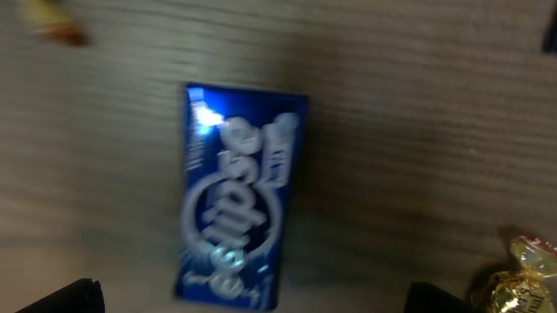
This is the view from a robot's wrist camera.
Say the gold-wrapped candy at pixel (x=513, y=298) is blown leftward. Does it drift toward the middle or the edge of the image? The middle.
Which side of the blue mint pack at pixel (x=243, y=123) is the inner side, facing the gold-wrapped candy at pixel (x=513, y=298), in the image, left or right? Right.
